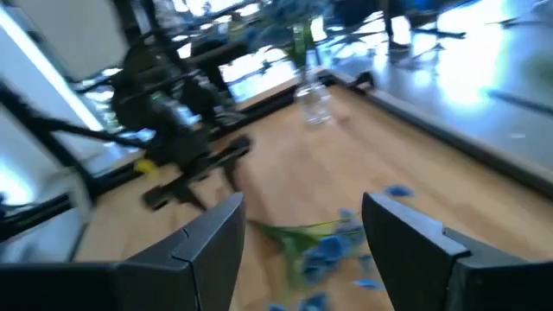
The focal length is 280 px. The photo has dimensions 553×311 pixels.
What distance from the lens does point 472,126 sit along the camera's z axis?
180.5cm

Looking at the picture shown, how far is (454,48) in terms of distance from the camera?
8.765 feet

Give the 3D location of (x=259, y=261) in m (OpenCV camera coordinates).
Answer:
(-0.035, 0.157, 0.418)

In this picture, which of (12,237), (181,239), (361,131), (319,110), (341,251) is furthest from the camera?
(12,237)

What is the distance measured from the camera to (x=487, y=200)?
374 mm

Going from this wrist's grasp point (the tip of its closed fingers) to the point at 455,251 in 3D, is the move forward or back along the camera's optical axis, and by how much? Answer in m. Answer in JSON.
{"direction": "back", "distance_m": 0.048}

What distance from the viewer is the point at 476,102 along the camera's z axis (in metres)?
1.98

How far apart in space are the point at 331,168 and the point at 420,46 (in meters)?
3.02

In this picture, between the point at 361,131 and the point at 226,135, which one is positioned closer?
the point at 361,131

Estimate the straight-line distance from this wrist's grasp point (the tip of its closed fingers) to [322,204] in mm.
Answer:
366

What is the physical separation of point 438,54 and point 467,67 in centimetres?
41.8

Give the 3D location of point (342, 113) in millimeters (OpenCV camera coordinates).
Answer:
(142, -103, 666)

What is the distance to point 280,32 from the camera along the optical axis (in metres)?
0.47

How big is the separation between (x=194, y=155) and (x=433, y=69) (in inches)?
106.59

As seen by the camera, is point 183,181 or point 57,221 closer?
point 183,181

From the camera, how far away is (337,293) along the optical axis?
346 mm

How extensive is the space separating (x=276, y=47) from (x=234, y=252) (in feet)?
1.46

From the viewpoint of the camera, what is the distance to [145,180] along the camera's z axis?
729mm

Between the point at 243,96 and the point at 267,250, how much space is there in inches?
22.81

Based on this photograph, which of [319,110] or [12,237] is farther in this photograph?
[12,237]

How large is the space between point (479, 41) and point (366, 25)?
108.8cm

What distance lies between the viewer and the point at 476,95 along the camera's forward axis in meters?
2.03

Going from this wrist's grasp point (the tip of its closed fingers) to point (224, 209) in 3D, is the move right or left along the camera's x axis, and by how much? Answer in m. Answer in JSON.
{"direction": "left", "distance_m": 0.029}

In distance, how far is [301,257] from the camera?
40.0cm

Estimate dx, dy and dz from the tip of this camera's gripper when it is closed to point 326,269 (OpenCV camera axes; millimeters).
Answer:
(48, 133, 265)

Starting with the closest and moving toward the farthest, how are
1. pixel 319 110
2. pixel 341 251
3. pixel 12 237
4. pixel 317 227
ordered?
pixel 341 251 → pixel 317 227 → pixel 319 110 → pixel 12 237

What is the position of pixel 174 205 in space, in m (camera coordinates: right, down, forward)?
(-0.232, 0.104, 0.601)
